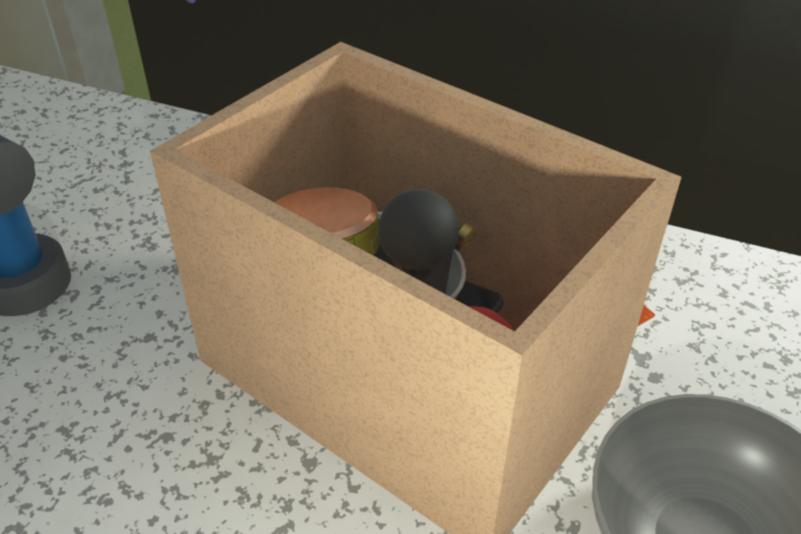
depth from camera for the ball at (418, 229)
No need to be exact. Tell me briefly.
Roughly 557 millimeters.
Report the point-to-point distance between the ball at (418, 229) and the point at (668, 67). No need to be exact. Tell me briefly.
That's roughly 714 millimeters.
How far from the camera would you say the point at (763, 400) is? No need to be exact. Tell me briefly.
It's about 691 millimeters away.
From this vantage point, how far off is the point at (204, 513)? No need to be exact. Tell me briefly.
Roughly 612 millimeters from the viewpoint.
